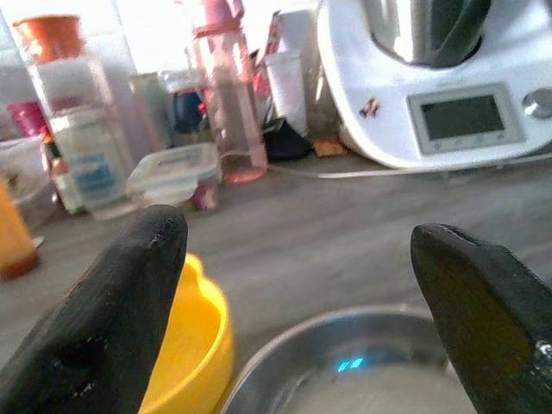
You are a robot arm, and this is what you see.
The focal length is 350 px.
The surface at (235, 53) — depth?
19.5 in.
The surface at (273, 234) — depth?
14.7 in.
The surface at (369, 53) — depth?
19.3 in.
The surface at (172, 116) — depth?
24.6 in.
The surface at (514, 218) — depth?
13.0 in.
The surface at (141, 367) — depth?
2.8 in.
